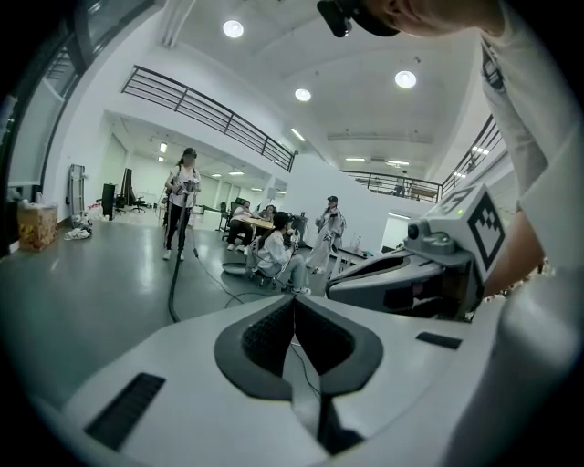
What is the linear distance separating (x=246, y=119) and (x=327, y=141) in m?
5.48

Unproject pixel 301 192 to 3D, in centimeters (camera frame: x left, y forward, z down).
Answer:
(-31.4, 523.7, -145.1)

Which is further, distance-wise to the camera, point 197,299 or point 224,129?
point 224,129

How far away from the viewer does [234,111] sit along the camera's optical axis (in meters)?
3.30

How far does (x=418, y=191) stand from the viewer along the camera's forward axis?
4734 millimetres

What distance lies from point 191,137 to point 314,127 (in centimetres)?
599.0

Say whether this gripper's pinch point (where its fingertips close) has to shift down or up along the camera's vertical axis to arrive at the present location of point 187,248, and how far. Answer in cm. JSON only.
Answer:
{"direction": "down", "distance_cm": 28.1}

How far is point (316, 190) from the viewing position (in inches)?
194.01

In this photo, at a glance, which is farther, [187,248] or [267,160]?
[267,160]

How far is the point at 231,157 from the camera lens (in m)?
3.84

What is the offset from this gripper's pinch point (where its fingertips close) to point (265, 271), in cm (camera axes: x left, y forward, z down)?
(37.1, 159.3, 47.6)

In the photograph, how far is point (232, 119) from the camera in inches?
130.06

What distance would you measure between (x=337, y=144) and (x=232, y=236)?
8.40 metres

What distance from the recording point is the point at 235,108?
10.881 ft

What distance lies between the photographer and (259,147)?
442.7 cm

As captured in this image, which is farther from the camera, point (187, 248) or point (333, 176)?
point (333, 176)

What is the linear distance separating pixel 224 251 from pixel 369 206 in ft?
13.88

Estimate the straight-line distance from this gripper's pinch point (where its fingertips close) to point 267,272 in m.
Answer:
1.70

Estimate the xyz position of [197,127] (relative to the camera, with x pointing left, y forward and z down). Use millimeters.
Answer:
(2462, 2616, -2650)

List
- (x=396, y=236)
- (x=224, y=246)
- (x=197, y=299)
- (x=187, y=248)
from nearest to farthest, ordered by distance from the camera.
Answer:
(x=197, y=299)
(x=187, y=248)
(x=224, y=246)
(x=396, y=236)

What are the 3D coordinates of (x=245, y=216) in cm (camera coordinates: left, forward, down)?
(117.4, 329.1, -33.5)

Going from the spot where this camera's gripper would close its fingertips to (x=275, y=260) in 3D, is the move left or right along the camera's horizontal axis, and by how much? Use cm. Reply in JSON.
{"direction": "left", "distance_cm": 23.0}

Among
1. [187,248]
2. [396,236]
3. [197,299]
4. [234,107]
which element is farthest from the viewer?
[396,236]

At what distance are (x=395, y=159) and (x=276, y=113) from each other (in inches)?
299.54

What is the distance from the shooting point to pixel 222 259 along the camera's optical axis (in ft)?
7.16

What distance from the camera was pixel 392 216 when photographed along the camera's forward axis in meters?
5.59

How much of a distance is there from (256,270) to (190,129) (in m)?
3.79
